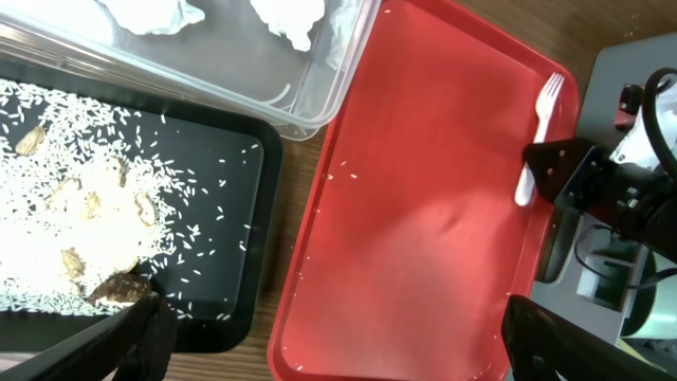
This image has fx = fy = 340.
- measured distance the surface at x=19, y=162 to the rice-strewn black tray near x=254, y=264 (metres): 0.19
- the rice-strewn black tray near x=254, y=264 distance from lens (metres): 0.30
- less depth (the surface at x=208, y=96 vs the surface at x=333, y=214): surface at x=208, y=96
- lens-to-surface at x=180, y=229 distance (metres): 0.28
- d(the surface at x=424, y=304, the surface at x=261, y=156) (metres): 0.24
